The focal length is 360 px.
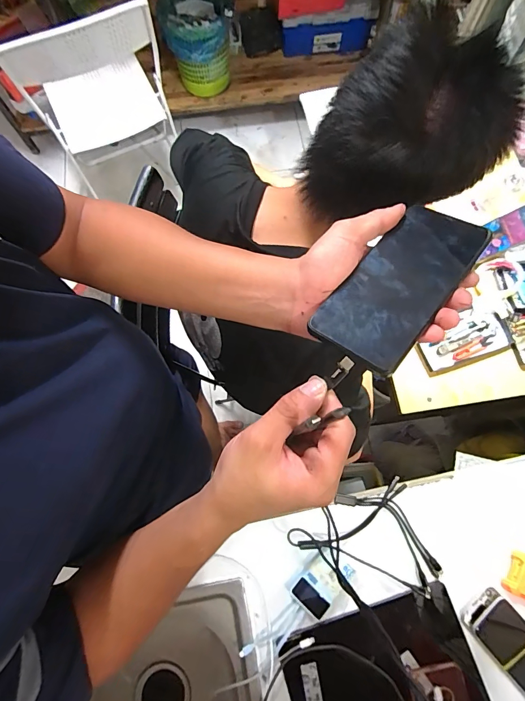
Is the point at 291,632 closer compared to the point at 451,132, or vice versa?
the point at 451,132

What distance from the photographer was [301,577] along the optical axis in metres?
0.57

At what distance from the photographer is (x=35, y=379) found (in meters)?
0.27

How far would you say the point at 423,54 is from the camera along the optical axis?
35.1 cm

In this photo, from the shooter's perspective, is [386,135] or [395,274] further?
[386,135]

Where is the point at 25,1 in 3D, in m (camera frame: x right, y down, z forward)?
(-0.881, -1.297, 1.347)

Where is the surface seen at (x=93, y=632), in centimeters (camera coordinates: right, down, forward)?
(-14.6, 24.3, 31.3)

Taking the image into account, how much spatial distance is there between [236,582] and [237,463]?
1.446 ft

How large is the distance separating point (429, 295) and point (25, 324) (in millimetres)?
303

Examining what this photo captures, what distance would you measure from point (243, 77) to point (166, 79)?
1.195ft

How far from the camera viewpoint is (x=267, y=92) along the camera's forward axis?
1653 millimetres

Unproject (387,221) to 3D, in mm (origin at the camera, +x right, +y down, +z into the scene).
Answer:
(106, -110, 307)

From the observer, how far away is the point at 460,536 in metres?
0.60

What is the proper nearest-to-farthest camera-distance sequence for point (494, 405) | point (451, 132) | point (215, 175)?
point (451, 132)
point (215, 175)
point (494, 405)

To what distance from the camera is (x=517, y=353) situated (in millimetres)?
763

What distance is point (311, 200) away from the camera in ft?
1.54

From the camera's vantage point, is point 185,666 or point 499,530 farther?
point 185,666

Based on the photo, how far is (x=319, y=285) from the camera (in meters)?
0.29

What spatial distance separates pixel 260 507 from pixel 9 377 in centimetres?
19.4

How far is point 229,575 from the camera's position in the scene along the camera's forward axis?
588mm

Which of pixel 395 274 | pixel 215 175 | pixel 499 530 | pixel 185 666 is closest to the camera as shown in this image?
pixel 395 274

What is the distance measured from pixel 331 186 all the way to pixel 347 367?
0.27m

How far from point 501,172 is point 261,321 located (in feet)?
2.63
